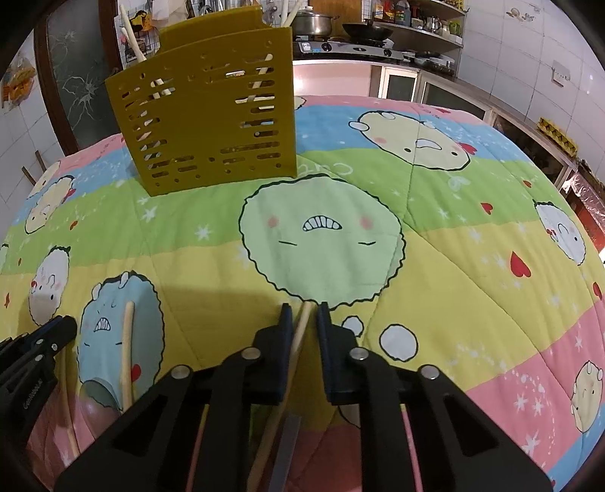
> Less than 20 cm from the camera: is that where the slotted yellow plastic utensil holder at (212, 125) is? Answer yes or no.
yes
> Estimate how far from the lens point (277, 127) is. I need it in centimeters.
16.4
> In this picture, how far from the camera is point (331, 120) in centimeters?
26.2
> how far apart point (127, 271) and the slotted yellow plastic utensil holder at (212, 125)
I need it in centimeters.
12.8
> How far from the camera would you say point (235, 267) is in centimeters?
13.8
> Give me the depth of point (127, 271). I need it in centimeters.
13.7
